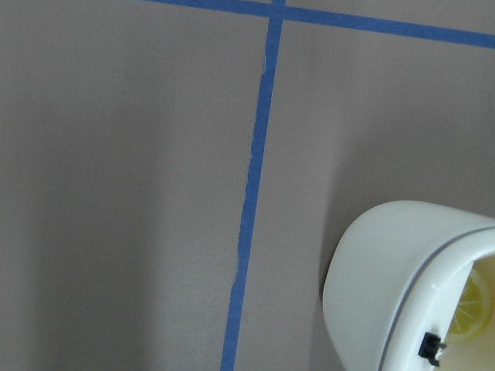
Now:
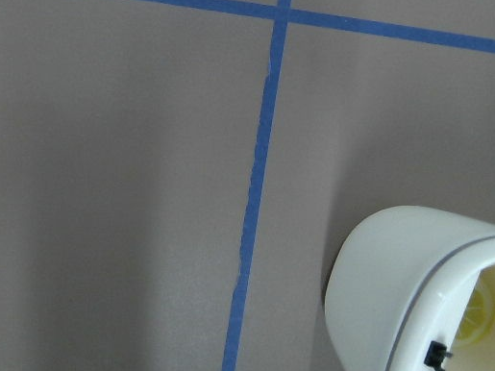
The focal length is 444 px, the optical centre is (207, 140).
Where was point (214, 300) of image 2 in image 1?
[213, 296]
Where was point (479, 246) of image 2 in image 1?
[471, 237]
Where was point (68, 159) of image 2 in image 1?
[66, 157]
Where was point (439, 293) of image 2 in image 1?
[432, 285]
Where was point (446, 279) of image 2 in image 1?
[439, 270]
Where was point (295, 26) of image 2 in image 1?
[290, 23]
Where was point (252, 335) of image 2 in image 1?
[250, 331]
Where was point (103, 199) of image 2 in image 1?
[101, 197]
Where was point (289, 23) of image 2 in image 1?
[284, 20]
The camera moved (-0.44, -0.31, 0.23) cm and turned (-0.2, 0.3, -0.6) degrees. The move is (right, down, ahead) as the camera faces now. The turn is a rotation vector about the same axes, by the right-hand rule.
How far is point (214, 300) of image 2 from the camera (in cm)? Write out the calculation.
In image 1: (213, 296)
Lens distortion: small
With the camera's turn undone = (213, 296) rotated by (0.2, -0.3, 0.6) degrees = (209, 294)
Parallax in y = 294 − 300 = -6 px, too small to triangulate
Depth by eye ≈ 33.1 cm
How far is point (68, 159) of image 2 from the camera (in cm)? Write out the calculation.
In image 1: (66, 157)
Lens distortion: small
With the camera's turn undone = (66, 157) rotated by (0.2, -0.3, 0.6) degrees = (63, 154)
Parallax in x = 63 − 68 = -5 px, too small to triangulate
Depth by eye ≈ 32.7 cm
